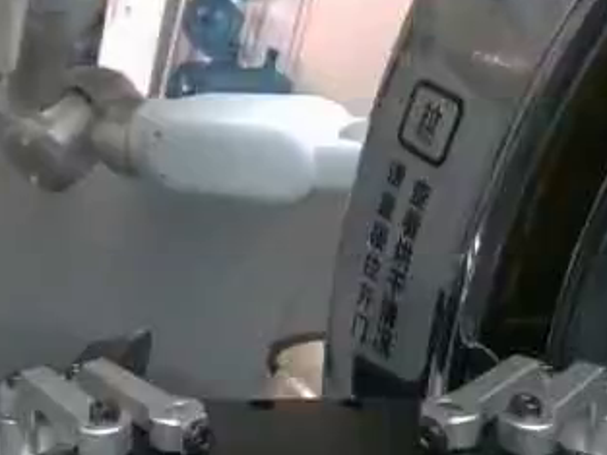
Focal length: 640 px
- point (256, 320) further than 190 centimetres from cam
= no
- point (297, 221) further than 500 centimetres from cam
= no
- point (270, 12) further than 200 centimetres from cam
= yes
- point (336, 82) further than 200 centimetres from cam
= yes
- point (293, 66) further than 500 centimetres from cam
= no
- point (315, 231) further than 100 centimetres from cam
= yes
